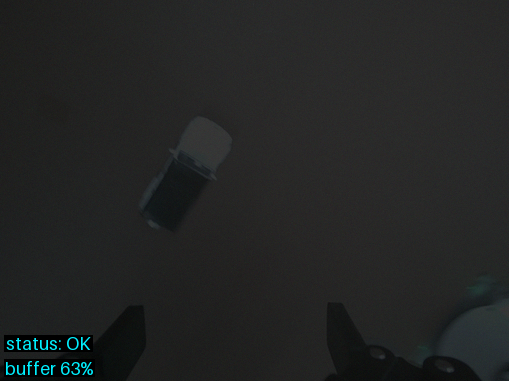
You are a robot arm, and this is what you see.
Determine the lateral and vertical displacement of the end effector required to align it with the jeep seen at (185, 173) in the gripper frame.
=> 6.6 cm left / 6.9 cm up
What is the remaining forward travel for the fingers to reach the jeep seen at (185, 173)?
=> About 17.3 cm
